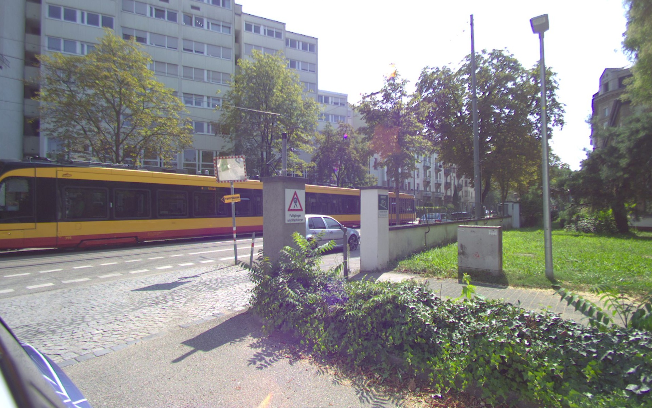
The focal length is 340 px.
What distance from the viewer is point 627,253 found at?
8.62m

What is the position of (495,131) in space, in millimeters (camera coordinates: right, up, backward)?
(15481, 6152, -30079)

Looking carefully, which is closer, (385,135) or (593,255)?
(593,255)

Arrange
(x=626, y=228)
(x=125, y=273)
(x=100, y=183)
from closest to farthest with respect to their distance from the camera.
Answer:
(x=125, y=273) < (x=100, y=183) < (x=626, y=228)

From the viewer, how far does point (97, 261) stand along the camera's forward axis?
36.7ft

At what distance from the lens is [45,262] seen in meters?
10.9

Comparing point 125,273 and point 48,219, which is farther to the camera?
point 48,219

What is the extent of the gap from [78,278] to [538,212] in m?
26.8

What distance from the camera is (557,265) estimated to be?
7.16m

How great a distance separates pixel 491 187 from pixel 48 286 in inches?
1331

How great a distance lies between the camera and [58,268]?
985 cm

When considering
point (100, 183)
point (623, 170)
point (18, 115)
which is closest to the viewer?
point (100, 183)

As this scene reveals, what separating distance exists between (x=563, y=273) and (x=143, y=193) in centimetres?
1510

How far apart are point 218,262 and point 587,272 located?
31.6 ft

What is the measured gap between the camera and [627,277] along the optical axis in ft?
19.7

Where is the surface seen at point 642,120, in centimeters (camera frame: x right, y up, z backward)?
(1374, 343, -1448)

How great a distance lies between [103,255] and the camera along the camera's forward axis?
12661mm

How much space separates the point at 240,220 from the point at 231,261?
317 inches

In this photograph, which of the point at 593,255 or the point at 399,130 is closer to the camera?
the point at 593,255

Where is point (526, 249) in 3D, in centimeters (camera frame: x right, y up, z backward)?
(624, -136, -1030)

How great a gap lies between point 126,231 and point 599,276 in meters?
15.6

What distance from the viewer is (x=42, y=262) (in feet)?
35.7

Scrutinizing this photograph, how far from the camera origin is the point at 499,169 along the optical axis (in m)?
27.0
